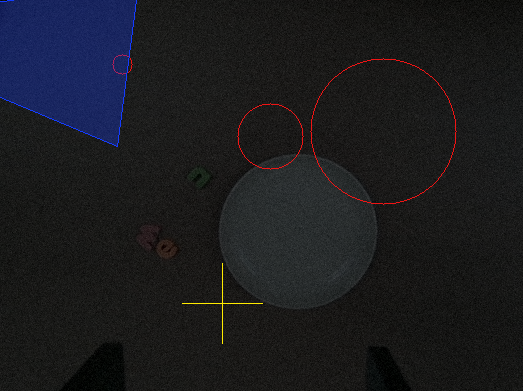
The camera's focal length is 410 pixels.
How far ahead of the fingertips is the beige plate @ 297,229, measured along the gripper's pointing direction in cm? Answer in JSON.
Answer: {"result_cm": 37.2}
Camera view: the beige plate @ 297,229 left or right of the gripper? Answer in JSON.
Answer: {"result": "right"}
